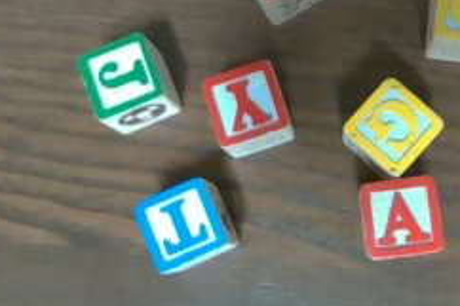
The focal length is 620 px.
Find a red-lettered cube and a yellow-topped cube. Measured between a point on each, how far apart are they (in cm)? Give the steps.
Red-lettered cube: at (246, 105), depth ≈ 25.1 cm
Yellow-topped cube: at (394, 126), depth ≈ 24.7 cm
Difference in the image plane ≈ 6.0 cm
Depth difference = 25.1 - 24.7 = 0.4 cm
Total distance = √(difference in the image plane² + depth difference²) = √(6.0² + 0.4²) = 6.0 cm
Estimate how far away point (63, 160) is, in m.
0.281
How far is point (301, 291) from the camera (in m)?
0.269
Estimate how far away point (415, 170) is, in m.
0.275
